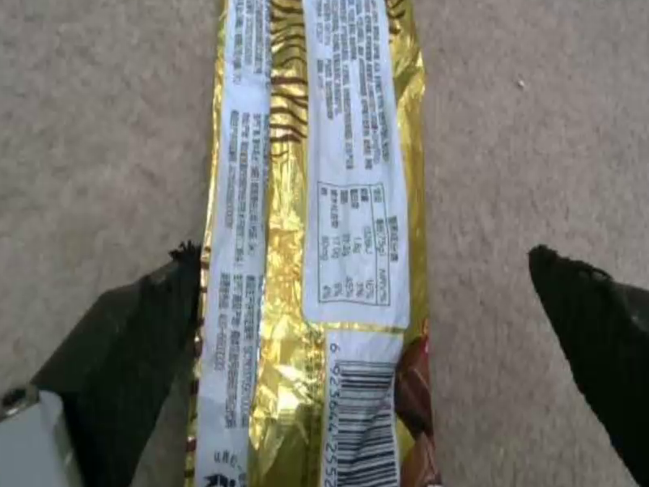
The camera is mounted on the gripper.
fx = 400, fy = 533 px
[request] Where along the depth axis is the spot at 523,60, counting from the camera?
[reply] 17.3 centimeters
[request] Is the spot at 502,222 more distant from the camera than 30 centimeters? (Y/N)
[reply] N
[request] What's the camera's distance to the spot at 438,70?
[reply] 15.7 centimeters
[request] How far does the spot at 438,370 lie from the point of view of this shot?
[reply] 12.1 centimeters
[request] Find which of the spot at 114,108 and the spot at 341,4 lies farther from the camera.
[reply] The spot at 341,4
[request] Range to the spot at 118,204?
[reply] 11.9 centimeters
